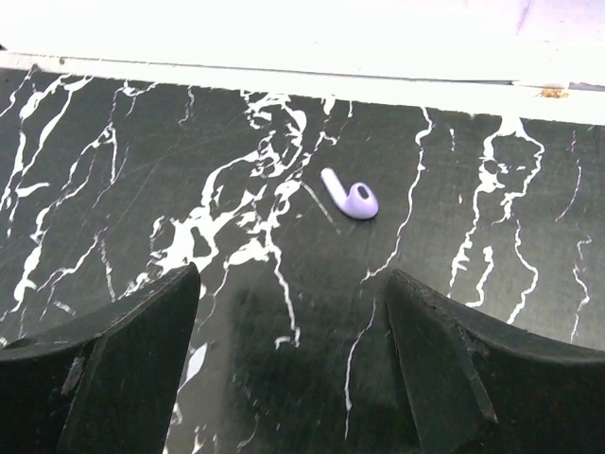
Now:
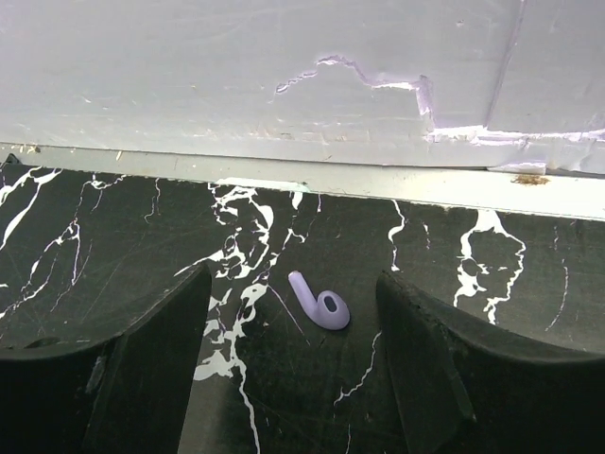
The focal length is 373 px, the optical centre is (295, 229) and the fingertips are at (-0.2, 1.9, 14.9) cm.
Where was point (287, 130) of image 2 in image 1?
[321, 40]
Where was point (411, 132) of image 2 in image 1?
[443, 44]
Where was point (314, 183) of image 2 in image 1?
[345, 92]
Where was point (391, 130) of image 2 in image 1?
[423, 45]
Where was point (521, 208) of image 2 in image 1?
[543, 116]
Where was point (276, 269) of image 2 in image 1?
[308, 168]
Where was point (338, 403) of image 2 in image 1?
[365, 281]
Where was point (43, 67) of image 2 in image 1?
out of view
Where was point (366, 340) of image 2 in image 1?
[391, 228]
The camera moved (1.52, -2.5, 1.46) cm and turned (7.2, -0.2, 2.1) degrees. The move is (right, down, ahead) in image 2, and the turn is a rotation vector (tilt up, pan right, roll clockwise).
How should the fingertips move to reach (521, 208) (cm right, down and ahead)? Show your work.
Same point in image 1: (543, 116)
Lens distortion: small
Corrected for the turn = (543, 116) rotated by (-7.2, 0.2, -2.1) degrees = (534, 157)
Shift in y = 157 - 208 = -51 px
Pixels from centre = 157 - 229 = -72 px
Depth = (focal length × move down - pixels from centre × move ahead) / shift = (373 × (-2.5) - (-72) × 1.46) / (-51) = (-932.5 - (-105.12)) / (-51) = -827.38 / (-51) = 16.2 cm
Right of the camera ≈ 10.0 cm
Down from the camera ≈ -0.9 cm
From the fingertips = (right, down, depth) - fingertips = (10.0, -0.9, 16.2) - (-0.2, 1.9, 14.9) = (10.2, -2.8, 1.3) cm
Would the fingertips close on that exact spot? no
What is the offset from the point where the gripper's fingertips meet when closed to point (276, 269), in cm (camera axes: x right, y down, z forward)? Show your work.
Same point in image 1: (308, 168)
Lens distortion: small
Corrected for the turn = (308, 168) rotated by (-7.2, 0.2, -2.1) degrees = (308, 215)
Shift in y = 215 - 269 = -54 px
Pixels from centre = 215 - 229 = -14 px
Depth = (focal length × move down - pixels from centre × move ahead) / shift = (373 × (-2.5) - (-14) × 1.46) / (-54) = (-932.5 - (-20.44)) / (-54) = -912.06 / (-54) = 16.9 cm
Right of the camera = (x - centre x) × depth / focal length = (276 - 295) × 16.9 / 373 = -0.9 cm
Down from the camera = (y - centre y) × depth / focal length = (269 - 229) × 16.9 / 373 = 1.8 cm
From the fingertips = (right, down, depth) - fingertips = (-0.9, 1.8, 16.9) - (-0.2, 1.9, 14.9) = (-0.7, -0.1, 2.0) cm
Would the fingertips close on that exact spot? maybe
